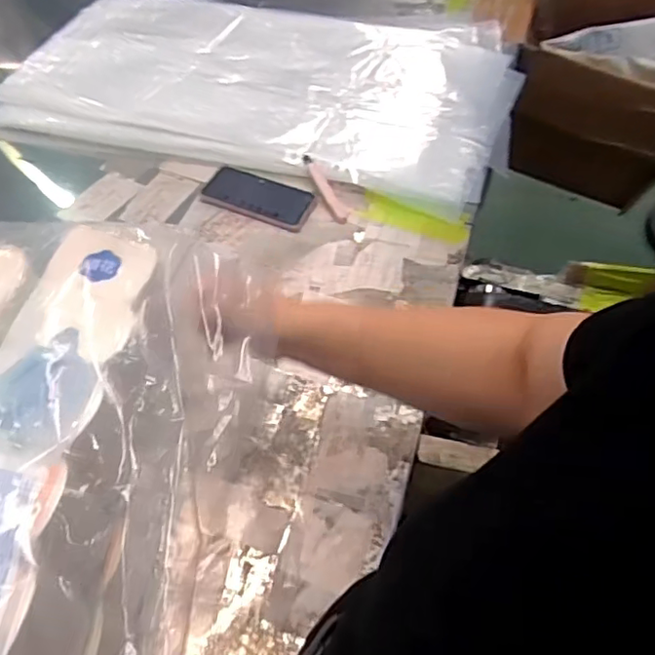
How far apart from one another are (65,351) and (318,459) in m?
0.331

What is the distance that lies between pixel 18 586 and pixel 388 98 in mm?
922

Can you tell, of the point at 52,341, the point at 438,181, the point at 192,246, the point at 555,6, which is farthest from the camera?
the point at 555,6

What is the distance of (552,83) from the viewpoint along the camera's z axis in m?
1.167

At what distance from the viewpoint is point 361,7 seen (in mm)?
1226

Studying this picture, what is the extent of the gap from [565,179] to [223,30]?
28.98 inches

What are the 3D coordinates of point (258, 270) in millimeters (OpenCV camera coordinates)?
(-96, -77, 788)

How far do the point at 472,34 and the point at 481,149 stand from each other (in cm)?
33.3

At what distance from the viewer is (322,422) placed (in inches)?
26.38

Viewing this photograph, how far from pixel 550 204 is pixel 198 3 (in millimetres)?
1152

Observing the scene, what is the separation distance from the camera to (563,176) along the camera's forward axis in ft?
4.136

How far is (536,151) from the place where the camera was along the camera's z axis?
120.8 cm

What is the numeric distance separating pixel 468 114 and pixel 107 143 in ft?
1.949

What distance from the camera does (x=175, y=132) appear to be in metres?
0.923

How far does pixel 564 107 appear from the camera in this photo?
1182 millimetres

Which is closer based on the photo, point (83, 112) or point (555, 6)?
point (83, 112)

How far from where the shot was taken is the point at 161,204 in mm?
844

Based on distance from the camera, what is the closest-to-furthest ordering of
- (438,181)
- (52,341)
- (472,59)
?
(52,341)
(438,181)
(472,59)

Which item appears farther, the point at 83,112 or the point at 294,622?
the point at 83,112

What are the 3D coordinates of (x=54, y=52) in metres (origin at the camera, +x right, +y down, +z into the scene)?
(-0.511, -0.518, 1.014)

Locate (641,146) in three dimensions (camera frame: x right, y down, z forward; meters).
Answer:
(0.566, -0.337, 1.216)

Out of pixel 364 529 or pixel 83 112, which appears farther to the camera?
pixel 83 112

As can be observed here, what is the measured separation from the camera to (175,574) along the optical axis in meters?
0.557
